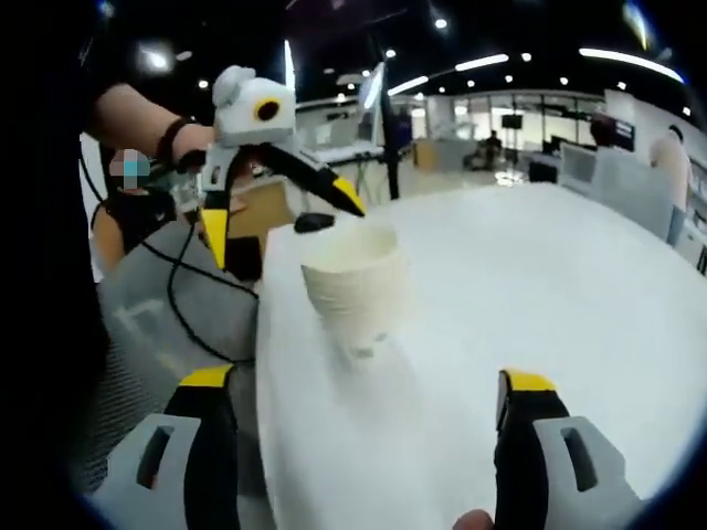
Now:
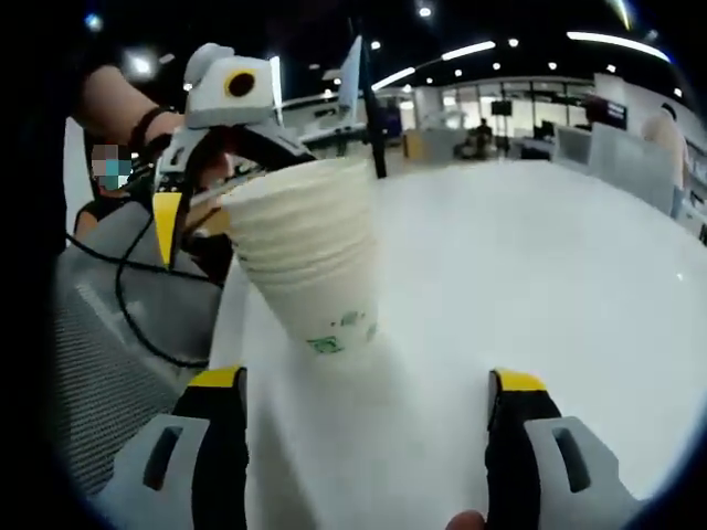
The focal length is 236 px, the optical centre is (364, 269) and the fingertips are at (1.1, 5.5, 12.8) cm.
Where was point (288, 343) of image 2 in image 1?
[319, 349]
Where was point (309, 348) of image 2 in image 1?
[337, 352]
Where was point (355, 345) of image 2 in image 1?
[378, 350]
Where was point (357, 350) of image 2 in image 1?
[380, 354]
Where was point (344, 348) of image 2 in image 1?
[368, 353]
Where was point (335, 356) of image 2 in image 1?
[360, 359]
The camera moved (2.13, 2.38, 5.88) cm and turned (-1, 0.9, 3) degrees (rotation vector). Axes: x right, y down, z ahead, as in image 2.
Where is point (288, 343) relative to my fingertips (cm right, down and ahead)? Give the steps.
Match in image 1: (319, 349)
Lens distortion: too large to triangulate
Depth ~ 16.5 cm
Right of the camera ~ -5.7 cm
Down from the camera ~ 5.6 cm
Offset = (right, down, depth) - fingertips = (-5.7, 5.6, 16.5) - (1.1, 5.5, 12.8) = (-6.8, 0.1, 3.7) cm
Would closing now pinch that exact spot? no
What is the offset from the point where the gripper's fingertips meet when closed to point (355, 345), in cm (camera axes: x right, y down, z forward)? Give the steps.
Match in image 1: (378, 350)
Lens distortion: too large to triangulate
Depth ~ 13.7 cm
Right of the camera ~ -0.6 cm
Down from the camera ~ 4.6 cm
Offset = (right, down, depth) - fingertips = (-0.6, 4.6, 13.7) - (1.1, 5.5, 12.8) = (-1.7, -0.9, 0.9) cm
Would closing now pinch that exact spot? maybe
